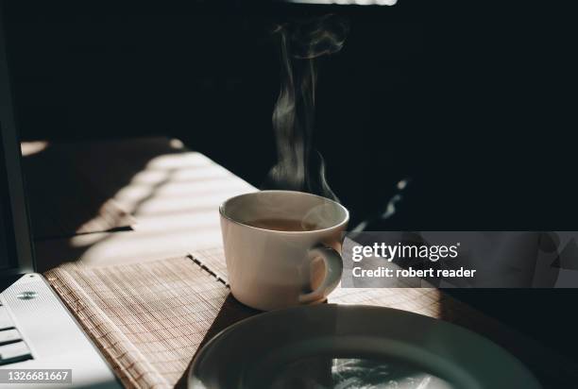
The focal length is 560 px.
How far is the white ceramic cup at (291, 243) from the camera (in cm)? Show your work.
Edge pixels: (219, 221), (349, 221)
Actual size ≈ 10.0 cm
Apparent size = 349 − 219 = 130 px
Distance = focal length × actual size / apparent size = 560 × 10.0 / 130 = 43.1 cm
